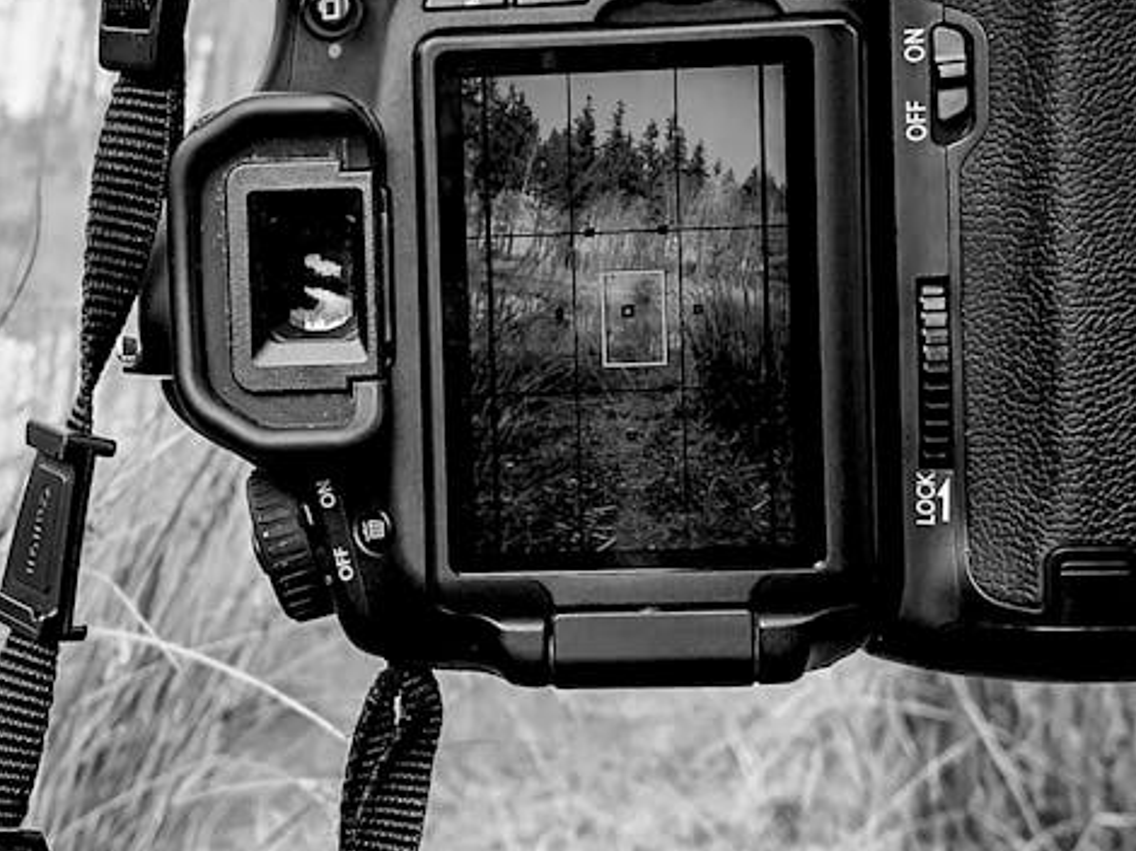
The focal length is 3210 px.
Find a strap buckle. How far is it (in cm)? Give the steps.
Pixel: (49, 537)
Edge pixels: (30, 641), (68, 429)
Size in the image = √((68 − 30)² + (641 − 429)²) = 215 px
Actual size ≈ 2.8 cm
Distance = focal length × actual size ÷ size in the image = 3210 × 2.8 ÷ 215 = 41.8 cm
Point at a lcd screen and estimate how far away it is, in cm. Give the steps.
Pixel: (627, 310)
Edge pixels: (622, 54), (632, 566)
Size in the image = √((632 − 622)² + (566 − 54)²) = 512 px
Actual size ≈ 6.5 cm
Distance = focal length × actual size ÷ size in the image = 3210 × 6.5 ÷ 512 = 40.8 cm
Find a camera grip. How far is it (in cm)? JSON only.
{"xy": [1096, 182], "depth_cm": 40.9}
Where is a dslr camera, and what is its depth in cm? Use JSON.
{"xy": [767, 204], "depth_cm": 40.4}
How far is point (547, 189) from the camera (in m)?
0.406
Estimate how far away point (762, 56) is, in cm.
40.4
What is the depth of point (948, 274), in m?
0.411
